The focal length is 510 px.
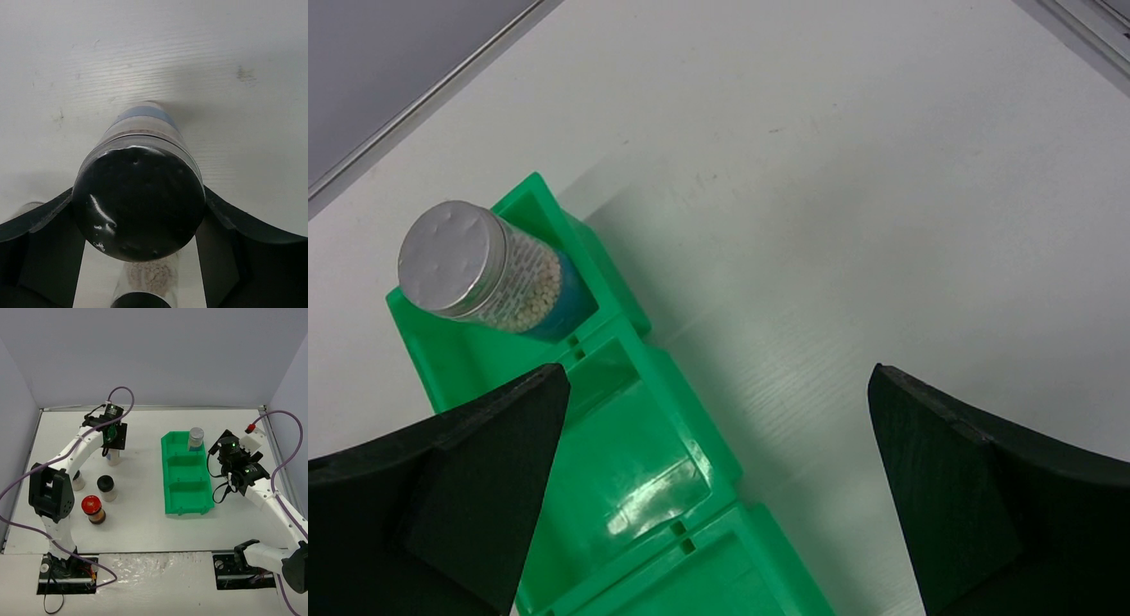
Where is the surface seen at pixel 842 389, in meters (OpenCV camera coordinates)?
(0.082, 0.054, 0.325)

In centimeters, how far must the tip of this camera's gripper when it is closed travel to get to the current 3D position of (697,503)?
13.8

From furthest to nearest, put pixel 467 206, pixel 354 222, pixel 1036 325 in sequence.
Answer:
pixel 354 222 → pixel 1036 325 → pixel 467 206

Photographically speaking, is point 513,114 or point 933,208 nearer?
point 933,208

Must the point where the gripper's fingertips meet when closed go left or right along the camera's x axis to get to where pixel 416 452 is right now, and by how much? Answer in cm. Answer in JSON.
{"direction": "left", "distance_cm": 4.9}

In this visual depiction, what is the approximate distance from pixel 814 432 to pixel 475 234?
229 mm

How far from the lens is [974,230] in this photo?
0.322 meters

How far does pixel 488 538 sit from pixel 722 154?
32.9 cm

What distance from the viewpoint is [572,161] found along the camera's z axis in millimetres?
421

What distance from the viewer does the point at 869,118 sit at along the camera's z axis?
0.356 m

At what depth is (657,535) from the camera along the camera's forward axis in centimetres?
26.2

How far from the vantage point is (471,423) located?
0.097 m

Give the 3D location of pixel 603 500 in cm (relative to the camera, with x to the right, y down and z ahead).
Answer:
(-7.7, 13.6, 35.3)

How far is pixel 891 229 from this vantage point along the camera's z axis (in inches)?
13.24

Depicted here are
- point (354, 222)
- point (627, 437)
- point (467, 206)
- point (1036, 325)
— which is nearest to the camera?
point (467, 206)

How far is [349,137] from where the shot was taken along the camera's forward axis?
0.500 meters

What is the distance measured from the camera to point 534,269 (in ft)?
0.890

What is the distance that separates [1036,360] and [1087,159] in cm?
13.1

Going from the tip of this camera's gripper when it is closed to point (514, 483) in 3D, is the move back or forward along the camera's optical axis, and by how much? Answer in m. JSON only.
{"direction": "back", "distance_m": 0.035}

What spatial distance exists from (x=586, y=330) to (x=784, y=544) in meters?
0.171

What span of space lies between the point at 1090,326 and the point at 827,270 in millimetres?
156

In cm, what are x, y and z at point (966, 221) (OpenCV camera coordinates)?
(16.2, -5.5, 32.4)

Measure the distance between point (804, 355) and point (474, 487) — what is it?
0.262 m

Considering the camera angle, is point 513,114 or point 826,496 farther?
point 513,114

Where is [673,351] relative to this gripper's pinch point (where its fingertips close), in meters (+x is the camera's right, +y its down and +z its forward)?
(-0.029, 0.012, 0.213)

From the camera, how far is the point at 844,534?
30.7 cm

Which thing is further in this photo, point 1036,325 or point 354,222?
point 354,222
